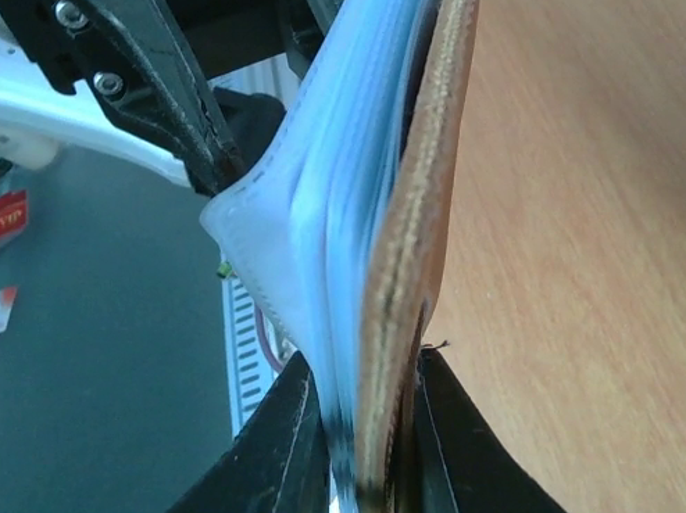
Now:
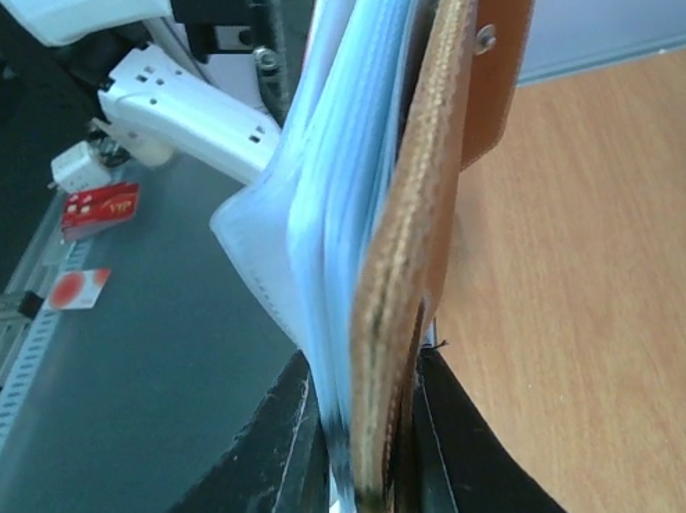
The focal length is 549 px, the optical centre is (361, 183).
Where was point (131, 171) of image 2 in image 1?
[17, 179]
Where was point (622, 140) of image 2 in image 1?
[505, 27]
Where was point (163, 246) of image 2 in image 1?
[67, 247]
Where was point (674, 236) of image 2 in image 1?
[568, 109]
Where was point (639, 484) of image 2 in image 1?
[573, 356]
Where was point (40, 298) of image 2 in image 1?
out of view
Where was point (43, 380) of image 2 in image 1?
out of view
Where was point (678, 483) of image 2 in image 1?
[607, 344]
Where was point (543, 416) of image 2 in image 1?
[474, 316]
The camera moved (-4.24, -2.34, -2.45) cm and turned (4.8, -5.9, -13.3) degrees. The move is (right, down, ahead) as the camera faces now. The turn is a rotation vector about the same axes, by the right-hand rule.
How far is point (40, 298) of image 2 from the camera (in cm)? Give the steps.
Match in image 1: out of view, so can't triangulate
Depth by eye ≈ 69.4 cm
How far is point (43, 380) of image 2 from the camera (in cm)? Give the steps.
Match in image 1: out of view, so can't triangulate
Depth by eye ≈ 60.9 cm
